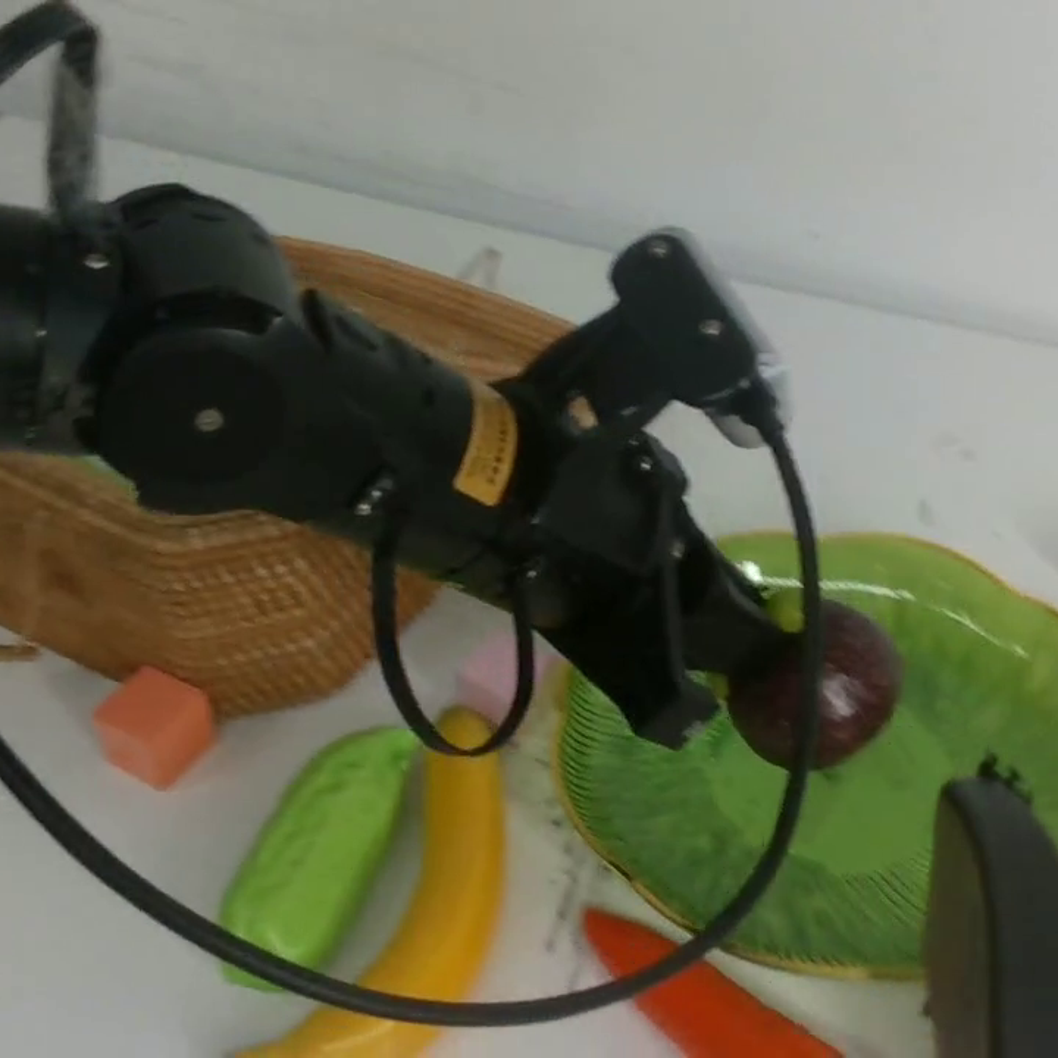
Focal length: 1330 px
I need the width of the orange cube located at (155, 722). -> 0.048 metres
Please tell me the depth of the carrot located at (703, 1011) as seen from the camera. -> 0.483 metres
